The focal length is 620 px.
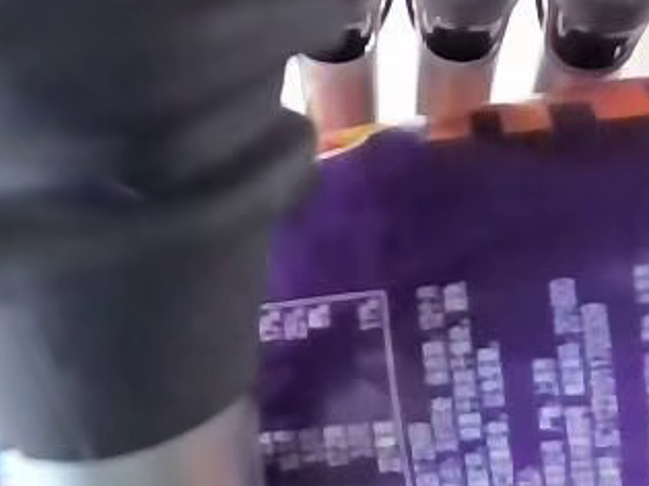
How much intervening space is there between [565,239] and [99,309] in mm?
59

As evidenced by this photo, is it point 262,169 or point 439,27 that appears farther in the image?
point 439,27

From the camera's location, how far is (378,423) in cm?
8.2

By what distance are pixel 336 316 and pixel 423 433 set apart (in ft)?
0.07

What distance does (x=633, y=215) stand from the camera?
0.08 metres

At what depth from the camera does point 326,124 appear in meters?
0.14

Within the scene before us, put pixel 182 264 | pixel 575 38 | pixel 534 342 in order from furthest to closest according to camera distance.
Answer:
pixel 575 38 → pixel 534 342 → pixel 182 264

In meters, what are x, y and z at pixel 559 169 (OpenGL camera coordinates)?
(0.032, 0.010, -0.086)

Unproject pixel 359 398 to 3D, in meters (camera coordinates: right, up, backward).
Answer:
(0.005, -0.021, -0.083)

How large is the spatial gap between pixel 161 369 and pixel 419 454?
4.1 centimetres

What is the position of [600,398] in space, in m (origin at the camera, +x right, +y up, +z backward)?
(0.036, -0.020, -0.079)

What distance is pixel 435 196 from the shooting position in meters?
0.09

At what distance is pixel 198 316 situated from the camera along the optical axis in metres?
0.06

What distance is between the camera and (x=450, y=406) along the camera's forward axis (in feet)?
0.27

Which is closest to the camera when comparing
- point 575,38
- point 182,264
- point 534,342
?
point 182,264

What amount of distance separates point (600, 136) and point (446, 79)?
0.04 meters

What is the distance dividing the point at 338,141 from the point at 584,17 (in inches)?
1.75

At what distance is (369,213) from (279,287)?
0.054 feet

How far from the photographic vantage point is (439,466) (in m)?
0.08

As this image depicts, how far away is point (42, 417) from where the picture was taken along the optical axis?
0.187ft

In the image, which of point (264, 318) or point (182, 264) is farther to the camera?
point (264, 318)

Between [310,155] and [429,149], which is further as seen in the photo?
[429,149]

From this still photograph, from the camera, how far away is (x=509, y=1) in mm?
110
